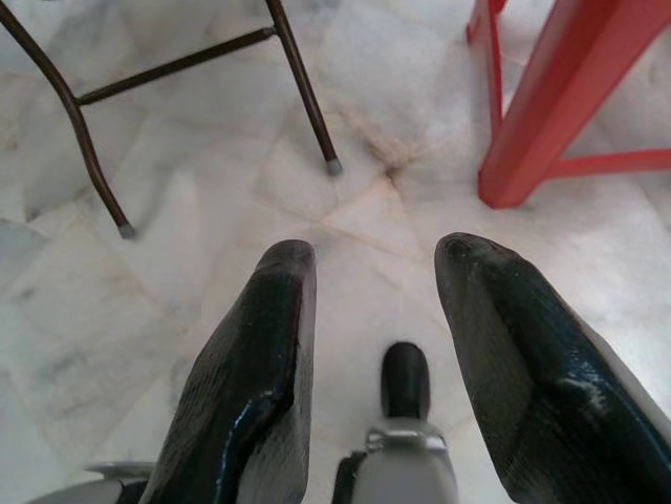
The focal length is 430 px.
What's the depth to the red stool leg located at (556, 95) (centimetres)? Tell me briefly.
The range from the camera to the red stool leg located at (556, 95) is 41.0 centimetres.

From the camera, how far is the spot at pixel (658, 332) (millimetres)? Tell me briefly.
Looking through the camera, the spot at pixel (658, 332) is about 607 millimetres away.

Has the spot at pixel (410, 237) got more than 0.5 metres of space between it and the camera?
yes

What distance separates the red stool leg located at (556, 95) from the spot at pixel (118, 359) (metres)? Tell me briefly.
The red stool leg located at (556, 95) and the spot at pixel (118, 359) are 0.788 metres apart.

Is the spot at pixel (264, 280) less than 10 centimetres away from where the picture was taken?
yes

